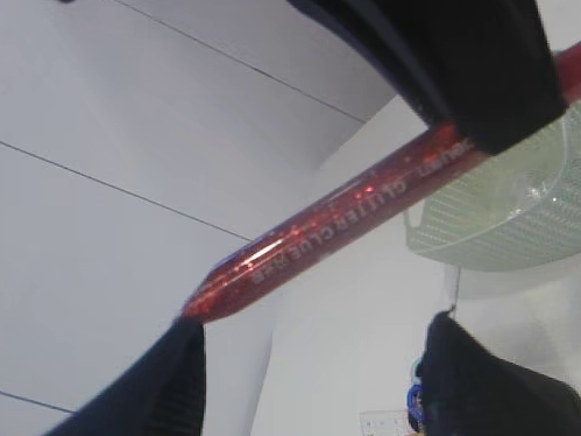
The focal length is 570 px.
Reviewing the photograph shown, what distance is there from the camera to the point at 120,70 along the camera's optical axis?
1133mm

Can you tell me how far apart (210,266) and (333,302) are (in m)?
0.299

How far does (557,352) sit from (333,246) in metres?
0.397

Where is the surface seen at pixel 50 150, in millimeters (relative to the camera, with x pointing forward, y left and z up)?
(1042, 431, 121)

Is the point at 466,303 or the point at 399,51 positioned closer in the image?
the point at 399,51

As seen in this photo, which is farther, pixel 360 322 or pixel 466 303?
pixel 360 322

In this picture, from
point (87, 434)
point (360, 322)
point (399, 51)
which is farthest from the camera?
point (360, 322)

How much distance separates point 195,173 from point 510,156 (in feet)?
2.277

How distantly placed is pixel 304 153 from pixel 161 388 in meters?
1.196

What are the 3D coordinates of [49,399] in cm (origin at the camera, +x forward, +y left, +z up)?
(96.0, 39.4, -29.6)

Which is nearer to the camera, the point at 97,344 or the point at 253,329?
the point at 97,344

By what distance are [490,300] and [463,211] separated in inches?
3.88

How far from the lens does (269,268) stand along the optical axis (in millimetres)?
142

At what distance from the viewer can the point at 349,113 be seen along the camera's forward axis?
134.2 centimetres

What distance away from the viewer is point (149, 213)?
1090 mm

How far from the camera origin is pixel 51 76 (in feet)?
3.522

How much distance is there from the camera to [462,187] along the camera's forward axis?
61.9 cm

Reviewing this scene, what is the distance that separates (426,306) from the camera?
2.204 ft

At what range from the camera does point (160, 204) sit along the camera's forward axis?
3.608ft

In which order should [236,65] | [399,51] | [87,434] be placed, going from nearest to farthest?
[87,434] → [399,51] → [236,65]

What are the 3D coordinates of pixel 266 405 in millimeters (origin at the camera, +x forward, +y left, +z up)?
(1029, 43, -331)

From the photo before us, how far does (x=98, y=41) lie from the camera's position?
112.8cm

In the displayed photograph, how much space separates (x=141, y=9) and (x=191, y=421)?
1212 mm
